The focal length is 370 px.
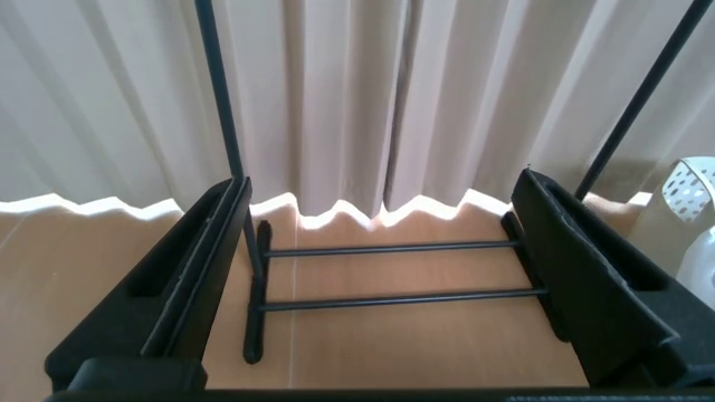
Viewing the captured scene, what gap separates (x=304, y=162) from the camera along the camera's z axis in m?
0.943

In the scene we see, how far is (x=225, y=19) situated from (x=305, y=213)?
1.757 feet

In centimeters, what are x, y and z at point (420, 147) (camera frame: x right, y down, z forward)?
(17.4, -14.2, 100.4)

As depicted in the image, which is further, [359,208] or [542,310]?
[359,208]

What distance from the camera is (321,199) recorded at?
105.5 cm

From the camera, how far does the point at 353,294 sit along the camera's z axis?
3.103ft

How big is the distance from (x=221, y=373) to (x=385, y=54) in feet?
2.546

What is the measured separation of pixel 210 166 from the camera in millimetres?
997

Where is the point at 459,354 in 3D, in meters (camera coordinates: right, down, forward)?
(0.237, 0.357, 0.843)

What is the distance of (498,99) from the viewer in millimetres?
946

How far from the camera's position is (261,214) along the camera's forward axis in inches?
43.74

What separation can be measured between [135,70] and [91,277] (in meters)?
0.557

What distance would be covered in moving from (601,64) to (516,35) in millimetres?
262

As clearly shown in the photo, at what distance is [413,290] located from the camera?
0.962 metres

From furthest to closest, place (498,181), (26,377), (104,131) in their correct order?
(498,181) → (104,131) → (26,377)

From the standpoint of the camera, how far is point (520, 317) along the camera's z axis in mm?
920

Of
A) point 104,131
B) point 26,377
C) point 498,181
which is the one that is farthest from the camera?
point 498,181

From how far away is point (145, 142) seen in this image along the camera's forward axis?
0.931m

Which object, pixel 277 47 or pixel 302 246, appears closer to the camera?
pixel 277 47

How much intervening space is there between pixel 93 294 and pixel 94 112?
1.492 feet

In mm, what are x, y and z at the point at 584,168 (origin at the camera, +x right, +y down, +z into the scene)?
(688, -96, 1105)

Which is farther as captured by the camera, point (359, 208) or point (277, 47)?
point (359, 208)

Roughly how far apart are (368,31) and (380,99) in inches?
5.91
